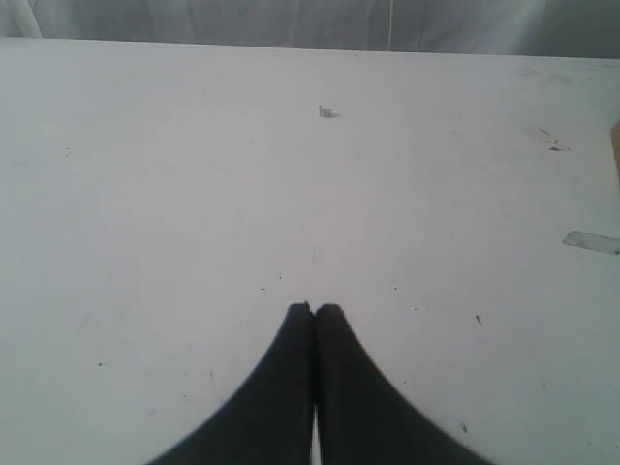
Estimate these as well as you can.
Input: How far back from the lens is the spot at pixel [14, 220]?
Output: I'd estimate 37.2 centimetres.
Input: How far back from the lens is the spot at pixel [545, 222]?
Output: I'd estimate 39.1 centimetres.
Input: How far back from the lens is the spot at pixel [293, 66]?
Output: I'd estimate 63.8 centimetres.
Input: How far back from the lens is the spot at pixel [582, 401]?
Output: I'd estimate 26.5 centimetres.
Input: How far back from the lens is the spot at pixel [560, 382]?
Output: I'd estimate 27.4 centimetres.
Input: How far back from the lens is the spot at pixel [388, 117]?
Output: I'd estimate 52.8 centimetres.
